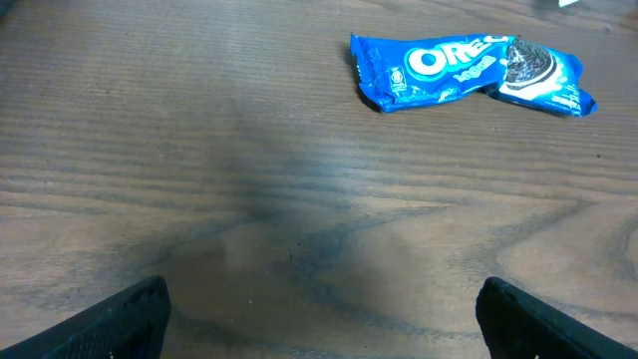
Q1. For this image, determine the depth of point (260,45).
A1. Estimated at 234 mm.

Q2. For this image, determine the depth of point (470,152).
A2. Estimated at 227 mm.

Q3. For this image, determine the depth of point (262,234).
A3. Estimated at 177 mm.

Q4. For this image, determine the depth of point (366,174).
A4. Estimated at 205 mm.

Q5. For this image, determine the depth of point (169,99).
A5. Estimated at 202 mm.

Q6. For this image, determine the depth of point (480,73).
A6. Estimated at 226 mm.

